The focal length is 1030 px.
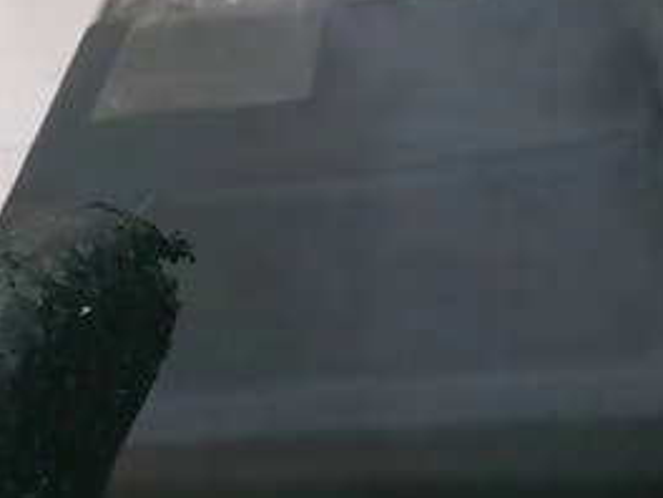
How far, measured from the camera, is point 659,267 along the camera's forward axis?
197 millimetres

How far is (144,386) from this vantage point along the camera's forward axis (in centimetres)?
9.8

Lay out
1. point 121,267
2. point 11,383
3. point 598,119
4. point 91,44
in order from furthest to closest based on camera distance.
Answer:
point 91,44, point 598,119, point 121,267, point 11,383

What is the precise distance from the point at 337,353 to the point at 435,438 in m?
0.025

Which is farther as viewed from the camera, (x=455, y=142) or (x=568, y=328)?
(x=455, y=142)

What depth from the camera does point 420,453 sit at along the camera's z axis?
7.52 inches

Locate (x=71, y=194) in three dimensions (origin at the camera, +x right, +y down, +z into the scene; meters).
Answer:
(-0.062, -0.013, 0.250)

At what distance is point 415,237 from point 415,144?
3.0 cm

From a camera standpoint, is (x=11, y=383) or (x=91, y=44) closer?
(x=11, y=383)

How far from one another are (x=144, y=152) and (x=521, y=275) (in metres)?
0.102

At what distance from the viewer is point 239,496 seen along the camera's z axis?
198 millimetres

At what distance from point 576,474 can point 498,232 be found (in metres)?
0.053

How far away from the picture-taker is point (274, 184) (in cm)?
23.8

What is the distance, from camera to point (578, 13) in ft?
0.854

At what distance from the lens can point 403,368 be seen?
0.197 m

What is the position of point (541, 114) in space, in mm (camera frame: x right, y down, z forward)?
(49, -31, 235)

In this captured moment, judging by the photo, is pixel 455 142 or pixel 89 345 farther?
pixel 455 142

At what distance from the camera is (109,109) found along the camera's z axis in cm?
27.0

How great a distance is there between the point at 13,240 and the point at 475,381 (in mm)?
121

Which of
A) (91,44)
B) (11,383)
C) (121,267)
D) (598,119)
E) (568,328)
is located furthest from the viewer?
(91,44)

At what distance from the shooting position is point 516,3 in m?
0.269

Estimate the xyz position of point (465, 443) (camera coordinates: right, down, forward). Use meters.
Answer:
(0.024, 0.035, 0.189)

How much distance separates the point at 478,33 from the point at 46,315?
204mm
